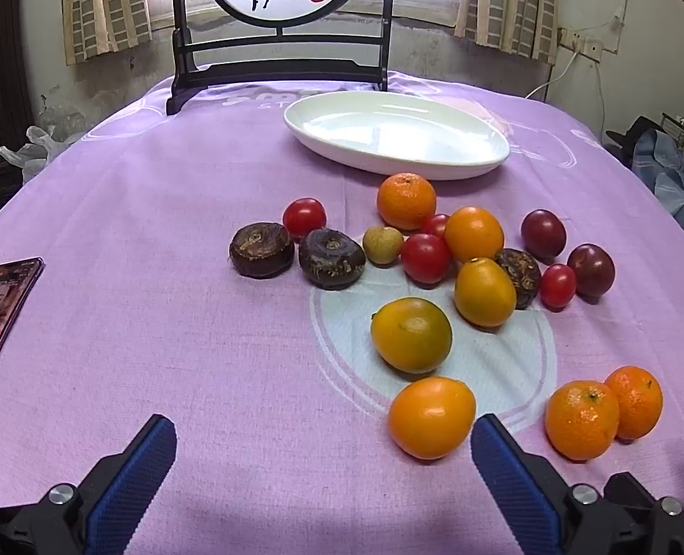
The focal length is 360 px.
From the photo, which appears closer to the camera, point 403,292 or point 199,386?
point 199,386

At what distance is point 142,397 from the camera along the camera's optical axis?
0.524 feet

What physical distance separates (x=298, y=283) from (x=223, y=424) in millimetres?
102

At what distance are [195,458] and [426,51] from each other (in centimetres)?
127.3

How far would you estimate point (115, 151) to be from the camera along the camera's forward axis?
376mm

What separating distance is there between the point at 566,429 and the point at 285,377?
0.477ft

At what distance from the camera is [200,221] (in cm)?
27.1

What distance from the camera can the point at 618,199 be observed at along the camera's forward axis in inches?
14.67

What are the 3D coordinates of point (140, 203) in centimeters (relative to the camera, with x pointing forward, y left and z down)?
(29.1, 18.4, -7.3)

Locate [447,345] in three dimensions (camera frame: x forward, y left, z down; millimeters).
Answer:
(170, -52, 33)

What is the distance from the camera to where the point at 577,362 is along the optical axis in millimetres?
192

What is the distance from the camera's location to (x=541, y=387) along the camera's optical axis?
17.8cm

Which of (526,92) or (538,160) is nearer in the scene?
(538,160)

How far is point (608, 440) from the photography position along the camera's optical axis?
12.9 centimetres

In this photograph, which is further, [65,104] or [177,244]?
[65,104]

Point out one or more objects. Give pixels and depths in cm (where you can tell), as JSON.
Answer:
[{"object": "orange fruit", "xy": [432, 416], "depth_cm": 13.5}, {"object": "white oval plate", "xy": [395, 135], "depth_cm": 41.4}, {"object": "dark stand", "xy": [279, 3]}]

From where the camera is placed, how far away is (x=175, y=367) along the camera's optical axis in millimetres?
175

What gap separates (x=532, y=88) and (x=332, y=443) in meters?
1.36
